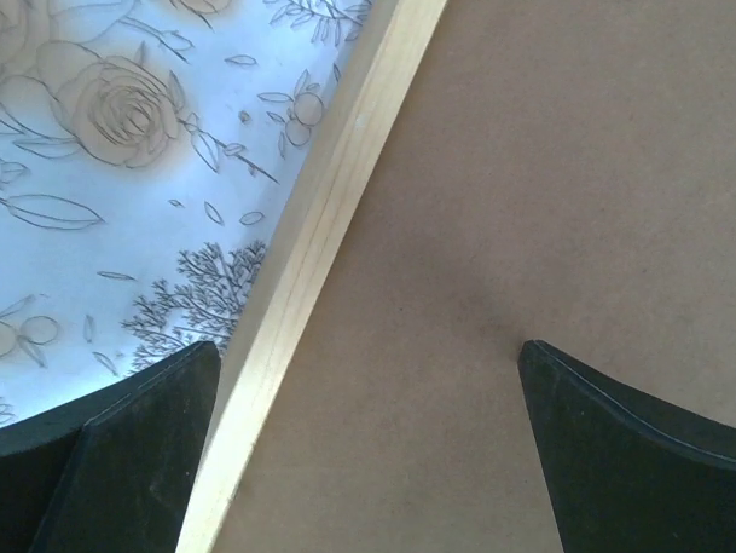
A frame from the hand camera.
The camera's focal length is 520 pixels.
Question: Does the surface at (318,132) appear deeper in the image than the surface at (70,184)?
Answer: Yes.

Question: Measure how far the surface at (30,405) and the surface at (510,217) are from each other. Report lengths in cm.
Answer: 14.9 centimeters.

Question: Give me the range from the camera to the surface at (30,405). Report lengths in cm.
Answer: 14.4 centimeters.

